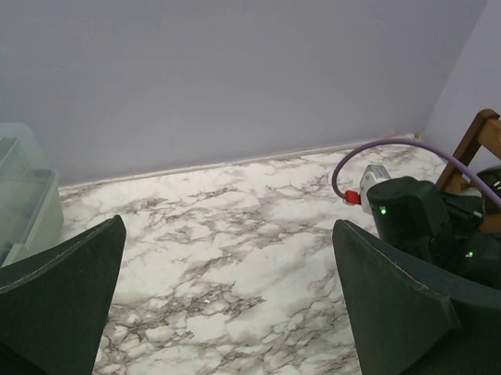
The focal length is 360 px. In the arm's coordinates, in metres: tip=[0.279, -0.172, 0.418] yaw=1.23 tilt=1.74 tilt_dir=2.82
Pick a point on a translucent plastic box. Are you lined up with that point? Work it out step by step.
Translucent plastic box: pixel (5, 218)
Where the gripper would land if lowered straight down: below the picture
Error right in the picture ~ -0.275 m
Error up in the picture ~ 0.212 m
Picture right, in the arm's axes = (cos(yaw), sin(yaw)) = (cos(1.23), sin(1.23)) = (0.334, 0.942)
Picture up, in the arm's axes = (-sin(yaw), cos(yaw)) = (-0.942, 0.334)
Move = error right * picture right + error up * picture up = -0.275 * (0.334, 0.942) + 0.212 * (-0.942, 0.334) = (-0.292, -0.188) m
Target = tip + move = (0.279, -0.172) + (-0.292, -0.188) = (-0.013, -0.360) m
Distance to move = sqrt((-0.292)**2 + (-0.188)**2) = 0.347 m
Lined up (within 0.02 m)? 0.347 >= 0.02, so no
